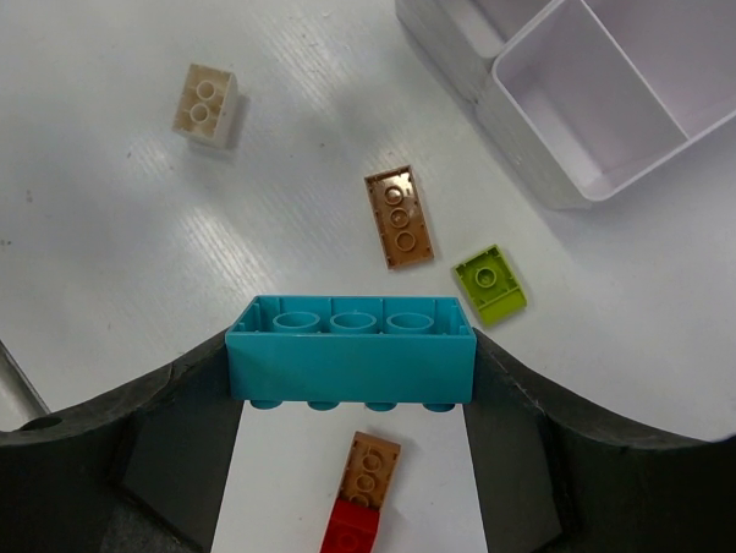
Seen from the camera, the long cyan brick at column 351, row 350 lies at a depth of 12.1 cm.
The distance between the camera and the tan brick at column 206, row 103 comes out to 32.4 cm.
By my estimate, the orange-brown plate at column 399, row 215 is 32.5 cm from the camera.
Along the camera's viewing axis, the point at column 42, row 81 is 35.3 cm out.
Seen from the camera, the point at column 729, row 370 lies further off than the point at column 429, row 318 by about 17.4 cm.
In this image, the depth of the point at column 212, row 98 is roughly 32.2 cm.
